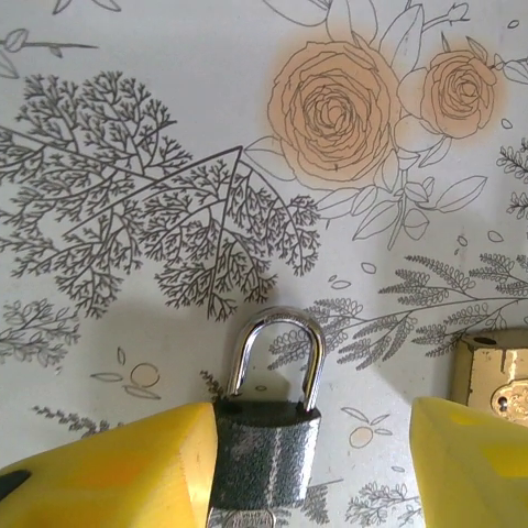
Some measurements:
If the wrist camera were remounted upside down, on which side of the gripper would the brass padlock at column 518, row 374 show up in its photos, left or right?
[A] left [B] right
A
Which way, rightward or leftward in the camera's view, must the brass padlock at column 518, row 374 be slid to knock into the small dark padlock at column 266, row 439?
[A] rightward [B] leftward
B
